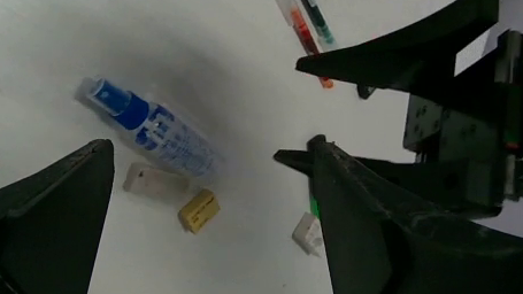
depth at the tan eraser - 15.0 inches
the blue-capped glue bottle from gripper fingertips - 6.9 inches
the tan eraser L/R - left
